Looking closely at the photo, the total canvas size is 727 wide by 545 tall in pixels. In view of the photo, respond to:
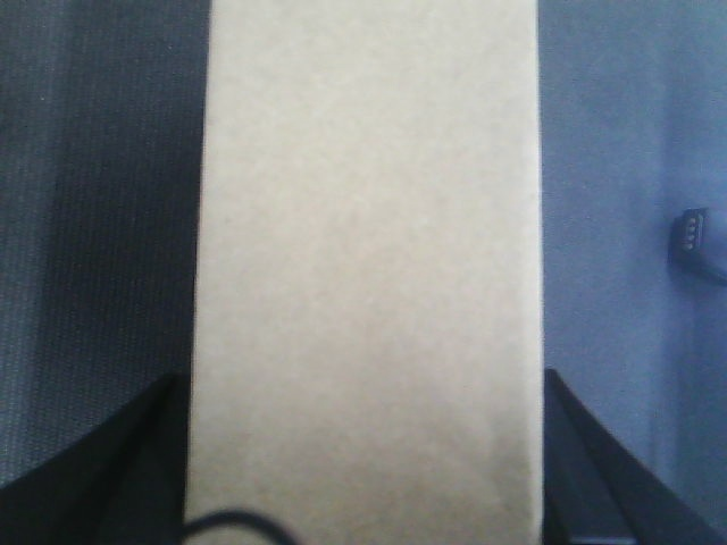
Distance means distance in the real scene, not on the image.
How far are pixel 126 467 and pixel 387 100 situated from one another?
63 millimetres

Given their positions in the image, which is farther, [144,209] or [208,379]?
[144,209]

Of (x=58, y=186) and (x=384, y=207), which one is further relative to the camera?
(x=58, y=186)

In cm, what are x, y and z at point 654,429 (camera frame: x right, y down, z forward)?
(17.5, 10.6, 32.9)

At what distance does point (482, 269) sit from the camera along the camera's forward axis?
0.077 meters

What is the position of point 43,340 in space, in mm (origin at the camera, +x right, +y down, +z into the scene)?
(-102, 30, 186)

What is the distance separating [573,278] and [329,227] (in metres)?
0.247

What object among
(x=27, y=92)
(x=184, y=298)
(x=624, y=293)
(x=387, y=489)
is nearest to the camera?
(x=387, y=489)

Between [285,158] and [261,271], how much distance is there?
0.017 meters

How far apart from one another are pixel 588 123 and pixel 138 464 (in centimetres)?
29.7

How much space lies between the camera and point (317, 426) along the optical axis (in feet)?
0.241

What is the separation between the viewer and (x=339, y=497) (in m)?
0.072

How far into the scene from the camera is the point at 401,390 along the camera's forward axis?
0.243 ft

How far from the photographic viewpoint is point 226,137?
0.081m

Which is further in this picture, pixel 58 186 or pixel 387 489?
pixel 58 186

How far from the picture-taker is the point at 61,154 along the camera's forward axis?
19.4 cm

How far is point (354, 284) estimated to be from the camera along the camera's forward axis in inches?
3.04

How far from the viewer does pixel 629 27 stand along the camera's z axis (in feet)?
1.026

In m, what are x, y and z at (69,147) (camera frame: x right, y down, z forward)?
(-0.098, -0.035, 0.195)

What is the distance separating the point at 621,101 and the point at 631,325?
0.124 metres

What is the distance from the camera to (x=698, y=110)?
34.0 cm

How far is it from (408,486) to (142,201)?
16.1 centimetres

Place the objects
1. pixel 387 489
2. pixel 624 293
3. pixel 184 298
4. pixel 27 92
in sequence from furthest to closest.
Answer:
pixel 624 293 → pixel 184 298 → pixel 27 92 → pixel 387 489
